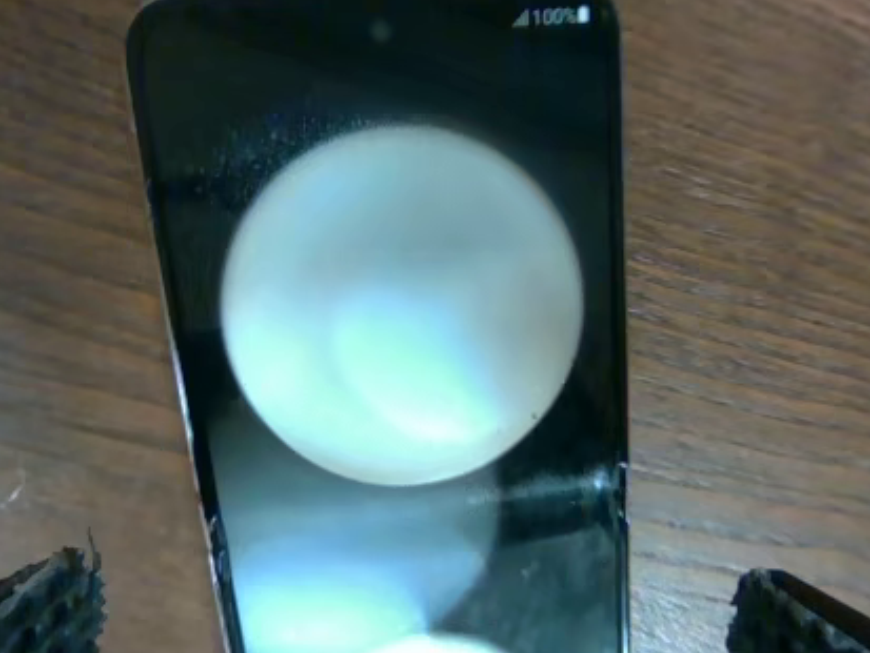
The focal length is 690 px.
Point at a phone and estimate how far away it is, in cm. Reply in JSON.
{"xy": [380, 119], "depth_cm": 10.5}
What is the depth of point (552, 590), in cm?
12.8
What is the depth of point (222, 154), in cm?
10.3
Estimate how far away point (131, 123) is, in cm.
10.9
